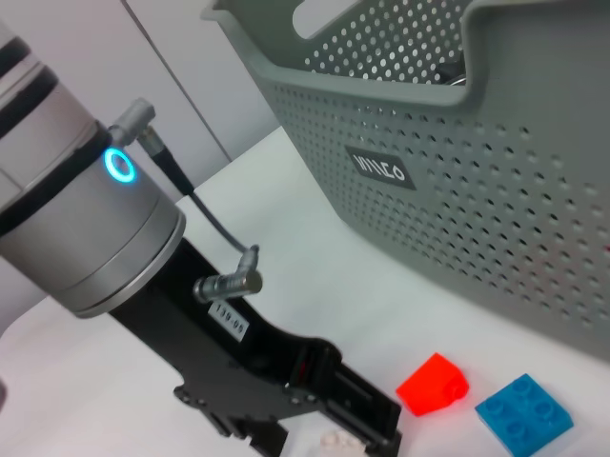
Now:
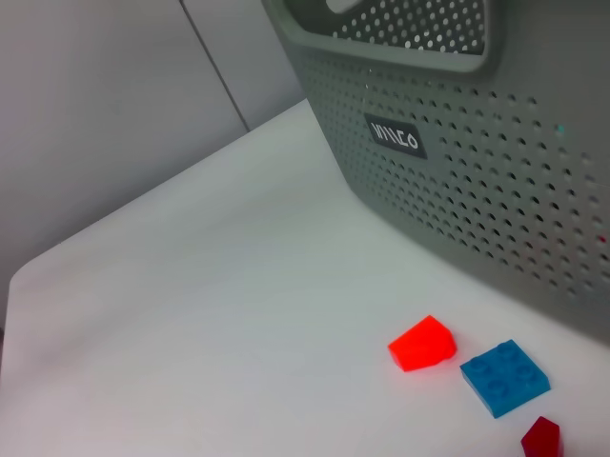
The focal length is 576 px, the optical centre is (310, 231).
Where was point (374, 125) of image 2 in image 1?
[356, 157]
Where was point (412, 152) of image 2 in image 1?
[399, 184]
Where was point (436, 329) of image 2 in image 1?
[444, 368]
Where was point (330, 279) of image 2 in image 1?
[327, 317]
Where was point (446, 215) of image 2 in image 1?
[442, 245]
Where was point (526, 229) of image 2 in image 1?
[530, 259]
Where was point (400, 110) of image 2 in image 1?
[382, 143]
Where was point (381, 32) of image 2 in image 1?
[355, 54]
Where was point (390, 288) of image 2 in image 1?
[391, 323]
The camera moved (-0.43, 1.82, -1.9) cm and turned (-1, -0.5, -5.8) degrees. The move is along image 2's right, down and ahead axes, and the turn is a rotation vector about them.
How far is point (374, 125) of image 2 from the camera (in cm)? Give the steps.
In image 1: (356, 157)
Lens distortion: small
With the camera's turn undone = (356, 157) rotated by (1, 0.5, 5.8) degrees = (369, 152)
Shift in y = 152 − 125 = 27 px
Pixels from centre = 152 − 231 = -79 px
Depth = (focal length × move down − pixels from centre × move ahead) / shift = (576 × 1.82 − (-79) × (-1.9)) / 27 = (1048.32 − 150.1) / 27 = 898.22 / 27 = 33.3 cm
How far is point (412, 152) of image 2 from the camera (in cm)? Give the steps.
In image 1: (399, 184)
Lens distortion: small
With the camera's turn undone = (399, 184) rotated by (1, 0.5, 5.8) degrees = (409, 183)
Shift in y = 183 − 152 = 31 px
Pixels from centre = 183 − 231 = -48 px
Depth = (focal length × move down − pixels from centre × move ahead) / shift = (576 × 1.82 − (-48) × (-1.9)) / 31 = (1048.32 − 91.2) / 31 = 957.12 / 31 = 30.9 cm
